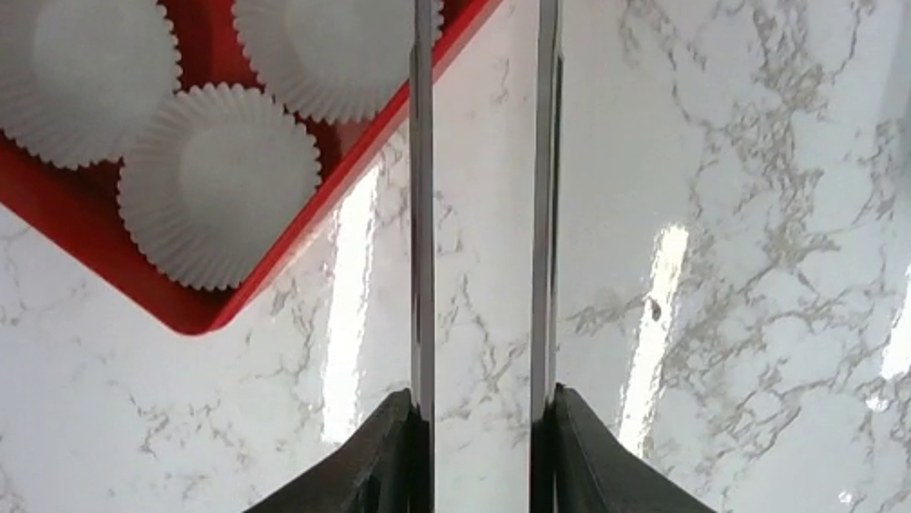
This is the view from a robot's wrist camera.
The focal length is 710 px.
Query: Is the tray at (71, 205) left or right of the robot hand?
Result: left
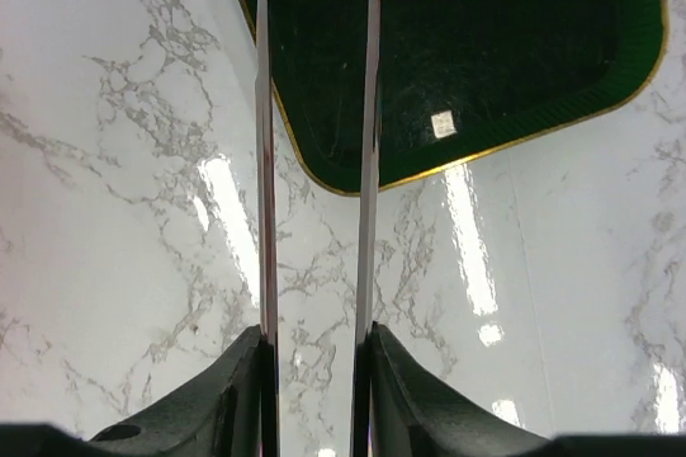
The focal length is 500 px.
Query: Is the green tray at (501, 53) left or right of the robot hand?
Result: right
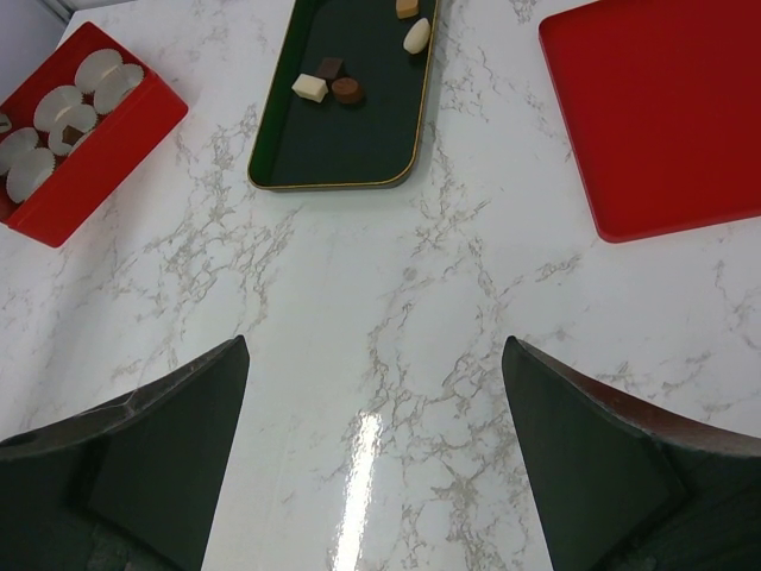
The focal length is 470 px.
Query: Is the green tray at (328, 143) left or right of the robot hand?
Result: left
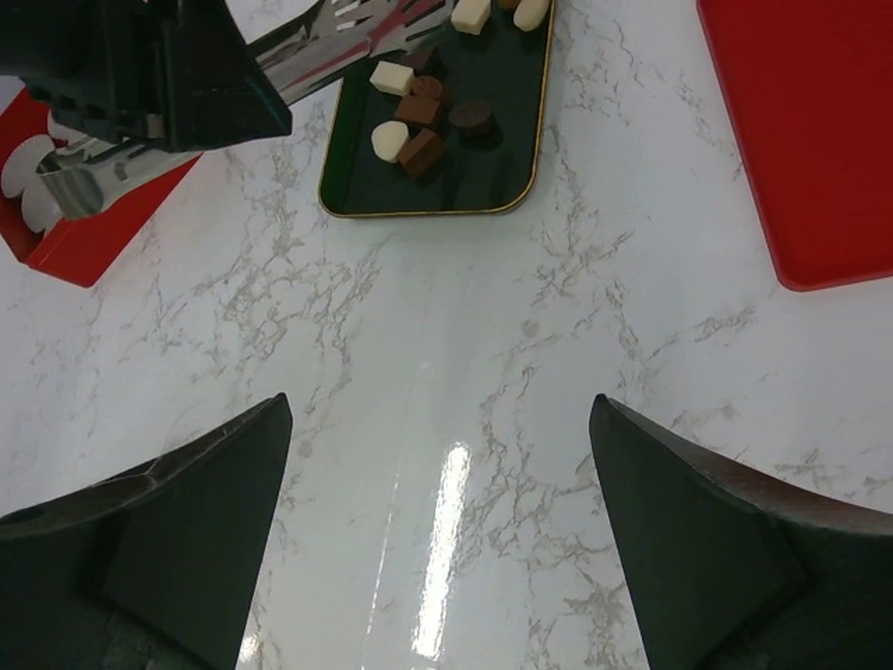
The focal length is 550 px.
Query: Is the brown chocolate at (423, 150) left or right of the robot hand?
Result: left
